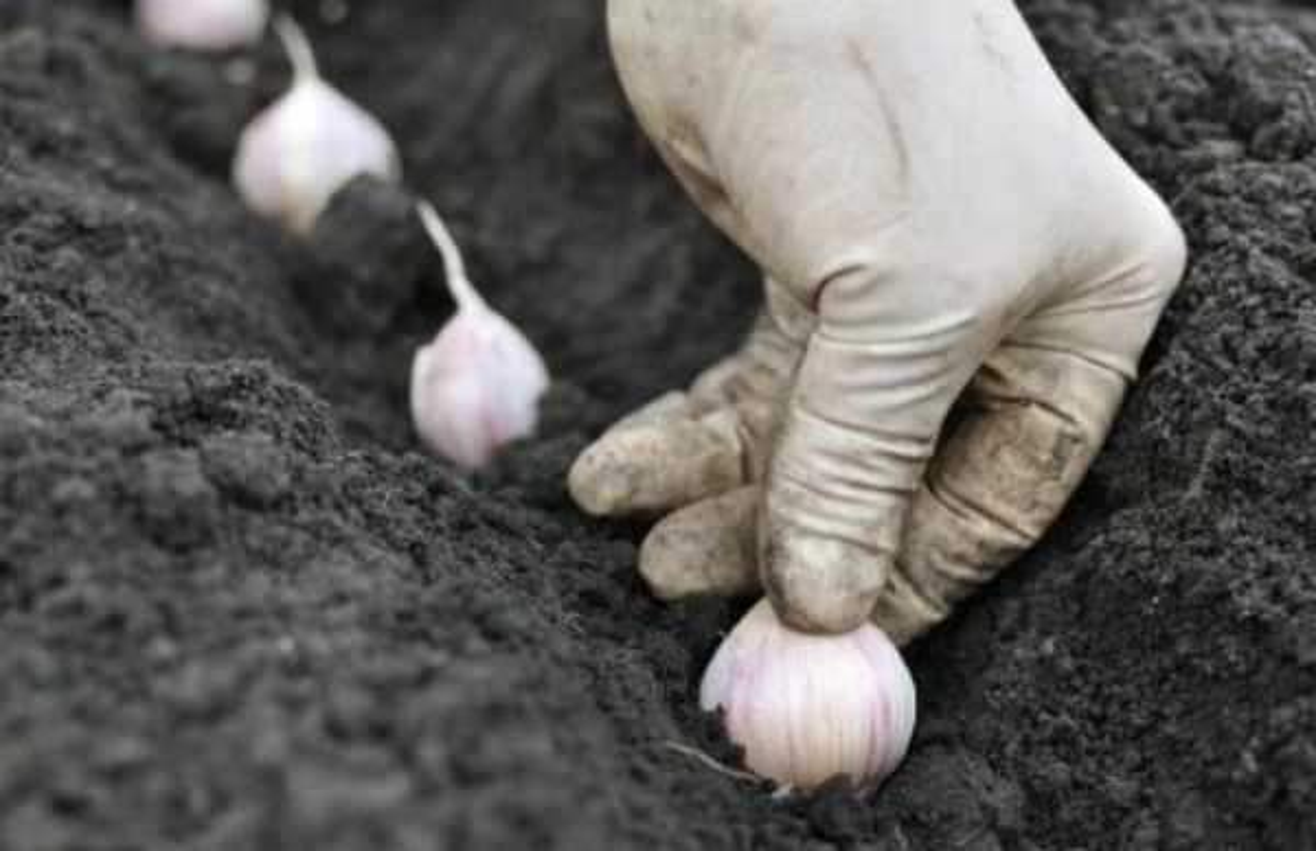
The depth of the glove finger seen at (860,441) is 42.3 cm.
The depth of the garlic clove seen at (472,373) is 49.4 cm.
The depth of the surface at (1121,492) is 44.7 cm.
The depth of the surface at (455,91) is 63.3 cm.
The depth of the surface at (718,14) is 42.9 cm.
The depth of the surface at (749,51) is 42.6 cm.
